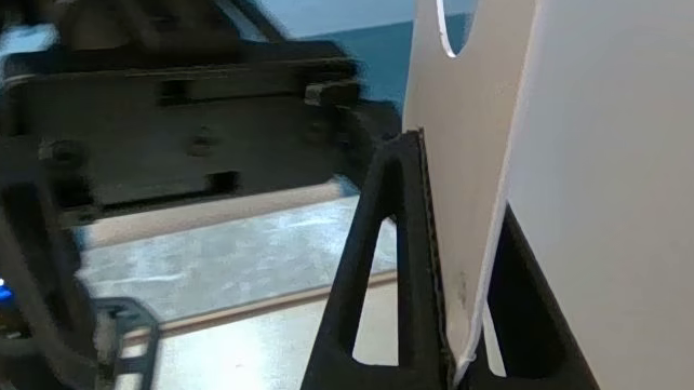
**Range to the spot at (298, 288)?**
The spot at (298, 288) sits about 132 cm away.

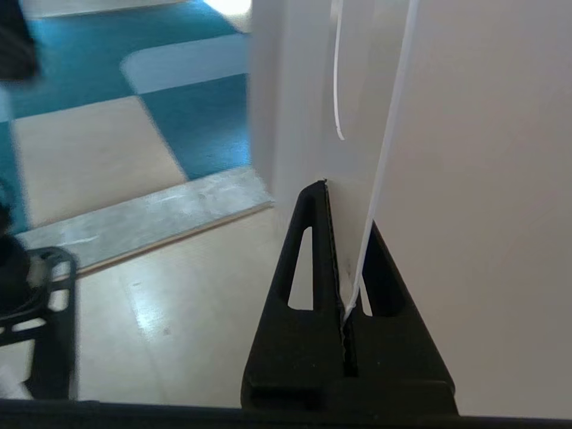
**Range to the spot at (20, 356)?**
The spot at (20, 356) sits about 47 cm away.

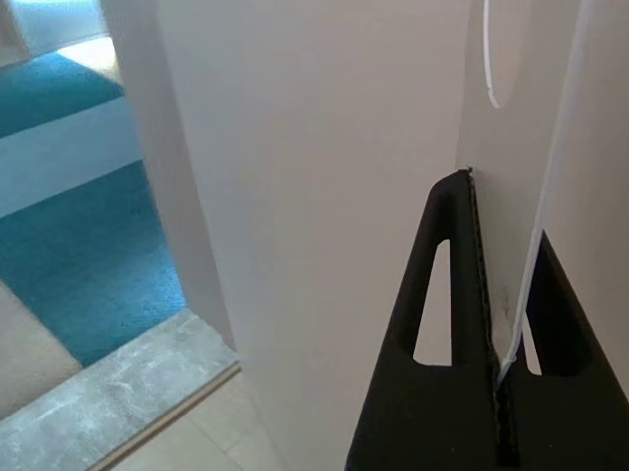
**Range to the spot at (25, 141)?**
The spot at (25, 141) sits about 217 cm away.

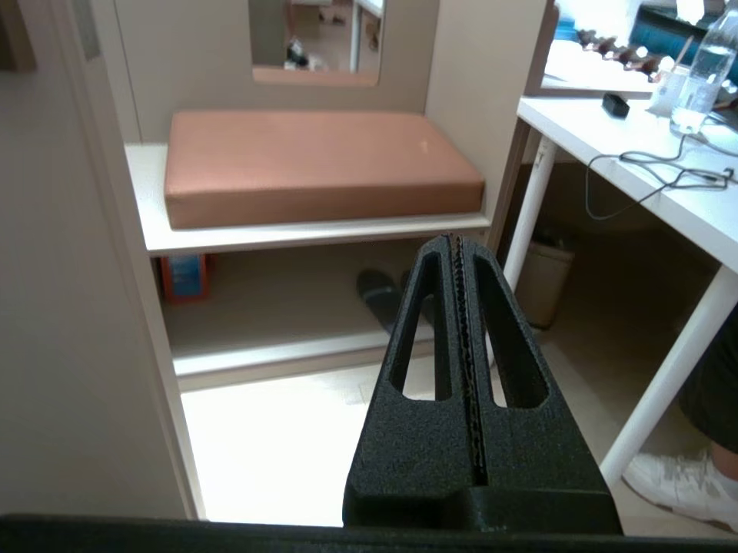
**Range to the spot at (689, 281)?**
The spot at (689, 281) sits about 175 cm away.

